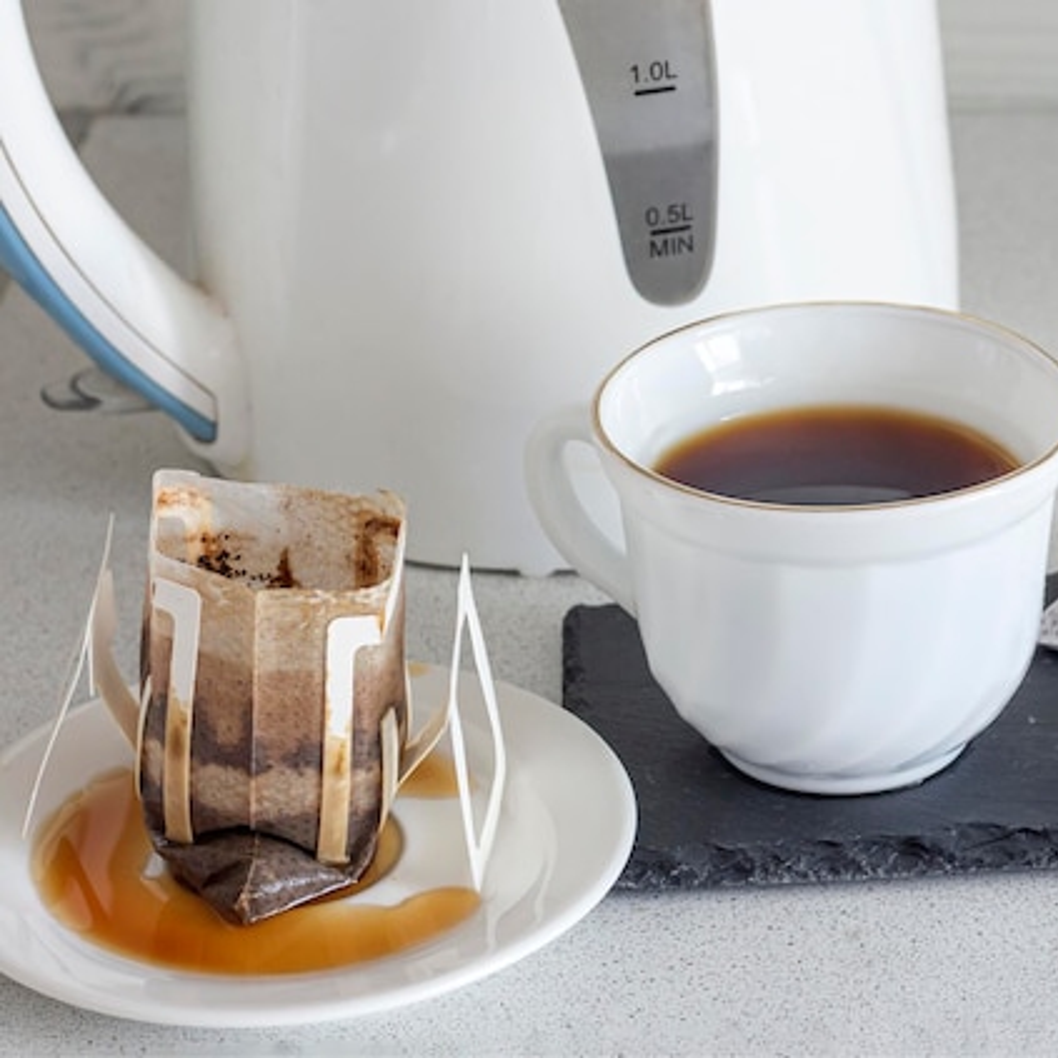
The camera depth at the black coffee in cup at pixel column 836, row 456 is 687mm.
A string stretched from pixel column 441, row 496 to the black slate coaster at pixel column 864, row 836 would measure 137mm.
The used drip coffee bag at pixel column 268, row 686 lies at roughly 619mm from the camera.
